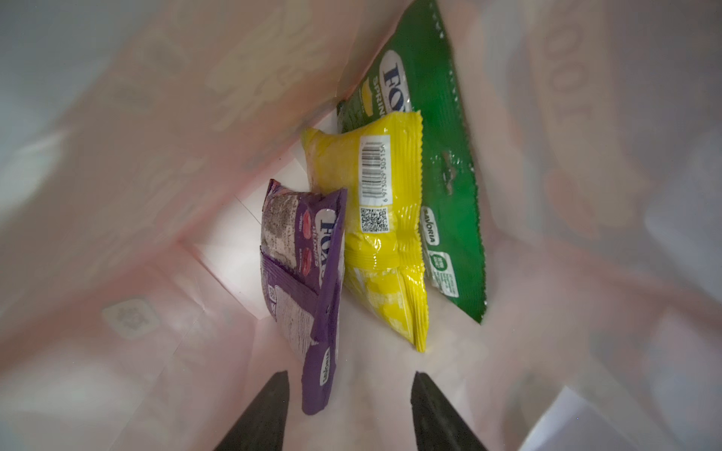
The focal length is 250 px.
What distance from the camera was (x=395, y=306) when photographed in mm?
169

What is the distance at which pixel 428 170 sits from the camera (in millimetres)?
158

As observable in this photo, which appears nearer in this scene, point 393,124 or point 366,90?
point 393,124

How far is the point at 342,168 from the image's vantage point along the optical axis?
6.36 inches

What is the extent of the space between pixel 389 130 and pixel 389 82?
0.035 meters

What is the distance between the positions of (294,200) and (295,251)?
3.6 centimetres

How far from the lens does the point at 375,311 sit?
18.3 cm

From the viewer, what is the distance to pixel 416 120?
0.141 meters

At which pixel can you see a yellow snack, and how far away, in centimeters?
[379,218], 15.5 centimeters

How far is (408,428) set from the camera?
5.85 inches

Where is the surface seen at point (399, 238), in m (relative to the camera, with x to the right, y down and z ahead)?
(0.032, 0.000, 0.159)

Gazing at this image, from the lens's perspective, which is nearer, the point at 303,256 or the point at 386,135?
the point at 386,135

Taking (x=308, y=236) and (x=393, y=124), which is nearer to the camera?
(x=393, y=124)

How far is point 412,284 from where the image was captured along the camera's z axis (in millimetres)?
161

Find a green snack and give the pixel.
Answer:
(441, 156)

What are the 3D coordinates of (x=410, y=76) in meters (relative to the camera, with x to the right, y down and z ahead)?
(0.035, -0.087, 0.144)

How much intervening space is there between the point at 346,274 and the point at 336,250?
0.048 metres

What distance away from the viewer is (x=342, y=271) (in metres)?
0.154

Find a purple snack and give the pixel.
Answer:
[308, 273]
